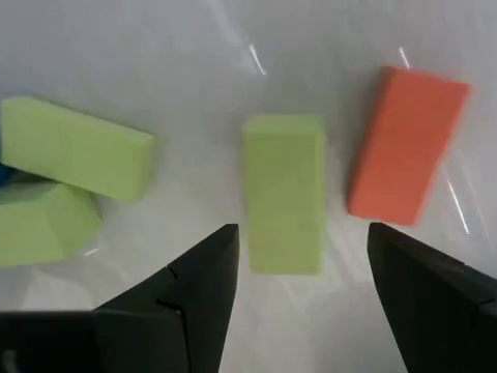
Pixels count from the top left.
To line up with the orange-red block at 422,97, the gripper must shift right.
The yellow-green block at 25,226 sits 12.3 centimeters from the gripper's fingertips.
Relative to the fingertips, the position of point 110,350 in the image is lower.
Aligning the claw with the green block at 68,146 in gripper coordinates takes 9.9 centimeters left and 2.1 centimeters up.
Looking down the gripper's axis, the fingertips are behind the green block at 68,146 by 4.1 centimeters.
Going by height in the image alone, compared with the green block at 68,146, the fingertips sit lower.
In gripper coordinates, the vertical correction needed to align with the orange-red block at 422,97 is 4.2 centimeters up.
